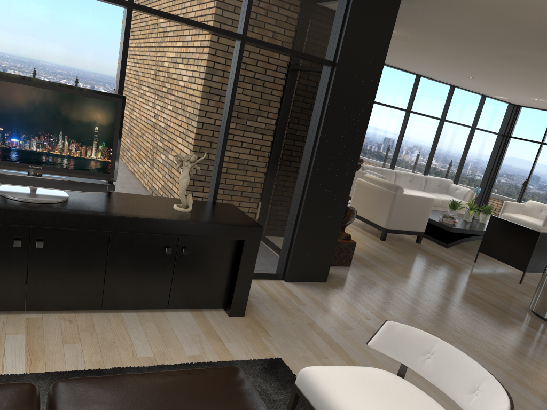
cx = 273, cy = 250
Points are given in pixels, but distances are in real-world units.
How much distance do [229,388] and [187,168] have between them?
185 cm

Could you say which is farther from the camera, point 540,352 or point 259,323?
point 540,352

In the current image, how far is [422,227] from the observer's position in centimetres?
741

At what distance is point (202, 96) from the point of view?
146 inches

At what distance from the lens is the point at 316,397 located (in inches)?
86.4

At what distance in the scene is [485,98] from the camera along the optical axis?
405 inches

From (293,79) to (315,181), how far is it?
3.01 ft

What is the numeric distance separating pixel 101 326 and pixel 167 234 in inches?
29.2

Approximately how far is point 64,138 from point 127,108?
2.27 ft

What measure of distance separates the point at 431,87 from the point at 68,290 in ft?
28.7

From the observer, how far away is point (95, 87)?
3363mm

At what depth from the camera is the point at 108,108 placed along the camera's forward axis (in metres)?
3.00

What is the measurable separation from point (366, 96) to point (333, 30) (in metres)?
0.64

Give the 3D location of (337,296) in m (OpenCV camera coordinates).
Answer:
(0.62, 0.45, 4.53)

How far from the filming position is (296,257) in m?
4.56

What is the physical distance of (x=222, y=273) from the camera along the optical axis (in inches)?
140

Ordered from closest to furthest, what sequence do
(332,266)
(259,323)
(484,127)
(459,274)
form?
(259,323), (332,266), (459,274), (484,127)

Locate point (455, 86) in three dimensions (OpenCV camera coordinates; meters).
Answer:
(3.79, -3.41, 9.81)

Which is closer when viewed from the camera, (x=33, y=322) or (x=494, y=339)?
(x=33, y=322)

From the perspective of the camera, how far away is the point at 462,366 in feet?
7.32

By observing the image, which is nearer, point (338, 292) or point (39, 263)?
point (39, 263)

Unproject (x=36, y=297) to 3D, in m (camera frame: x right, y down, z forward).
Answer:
(-1.52, 0.30, 3.02)

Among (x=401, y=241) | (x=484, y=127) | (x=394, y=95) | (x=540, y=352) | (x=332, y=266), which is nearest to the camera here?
(x=540, y=352)
